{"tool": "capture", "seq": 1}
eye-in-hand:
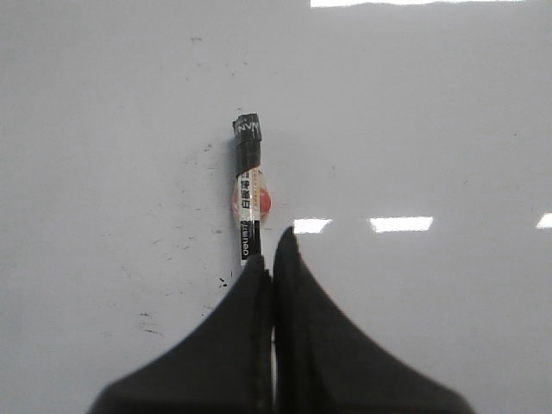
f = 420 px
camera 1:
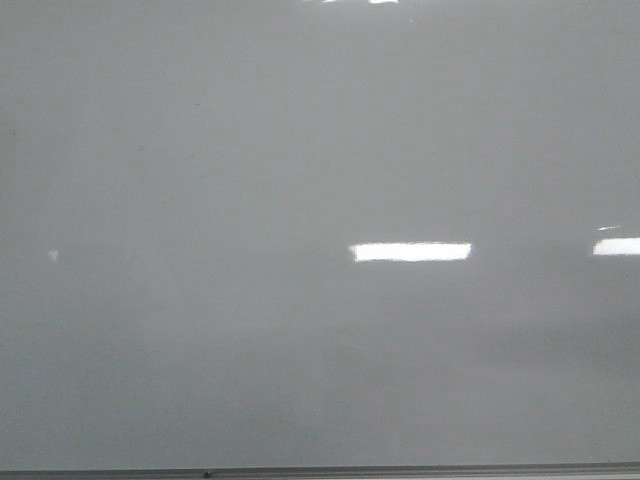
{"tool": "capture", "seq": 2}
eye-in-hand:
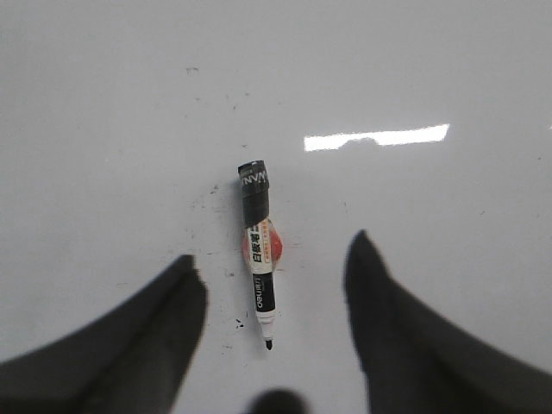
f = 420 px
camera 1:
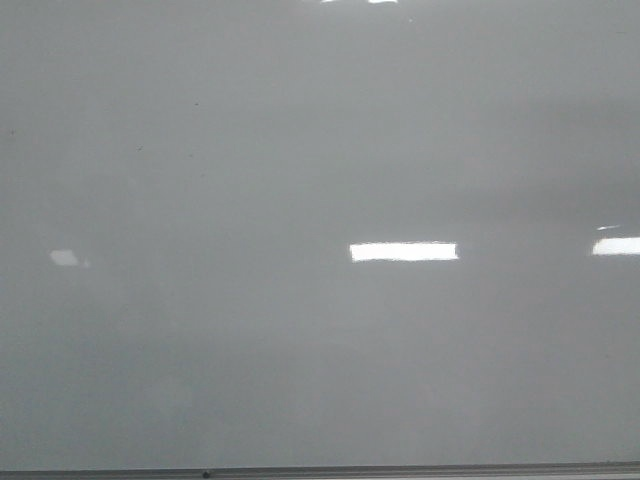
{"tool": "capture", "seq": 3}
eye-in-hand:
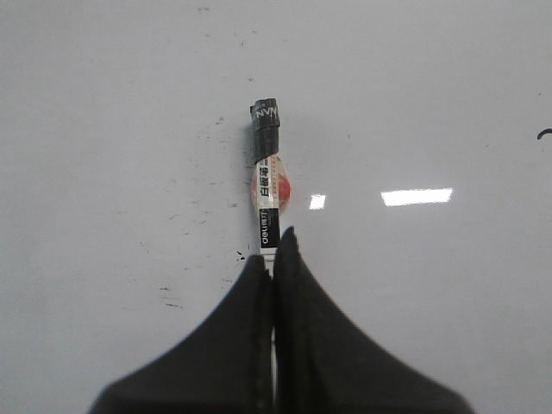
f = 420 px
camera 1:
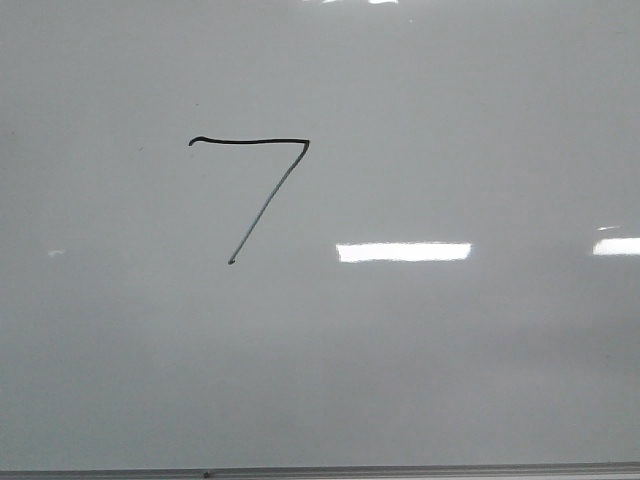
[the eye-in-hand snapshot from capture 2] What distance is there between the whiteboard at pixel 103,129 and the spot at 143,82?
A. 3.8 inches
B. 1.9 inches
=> B
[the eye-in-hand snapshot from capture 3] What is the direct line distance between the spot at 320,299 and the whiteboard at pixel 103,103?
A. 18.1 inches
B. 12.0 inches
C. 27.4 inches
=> B
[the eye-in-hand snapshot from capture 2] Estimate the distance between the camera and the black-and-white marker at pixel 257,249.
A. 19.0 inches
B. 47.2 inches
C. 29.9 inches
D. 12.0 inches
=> D
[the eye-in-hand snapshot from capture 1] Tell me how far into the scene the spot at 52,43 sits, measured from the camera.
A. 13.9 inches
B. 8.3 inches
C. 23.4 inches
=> A
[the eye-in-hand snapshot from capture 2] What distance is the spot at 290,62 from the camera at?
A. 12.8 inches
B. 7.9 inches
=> A
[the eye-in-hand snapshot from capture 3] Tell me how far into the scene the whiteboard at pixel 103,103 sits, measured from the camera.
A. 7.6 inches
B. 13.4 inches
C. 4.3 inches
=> B
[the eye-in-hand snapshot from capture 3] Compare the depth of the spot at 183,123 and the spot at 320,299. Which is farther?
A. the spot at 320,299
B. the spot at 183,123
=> B
